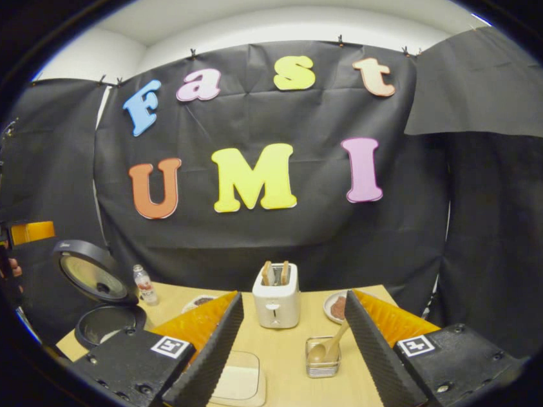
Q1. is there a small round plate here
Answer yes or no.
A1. Yes.

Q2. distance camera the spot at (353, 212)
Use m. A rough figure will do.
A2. Approximately 0.83 metres.

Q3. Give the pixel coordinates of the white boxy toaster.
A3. (276, 296)

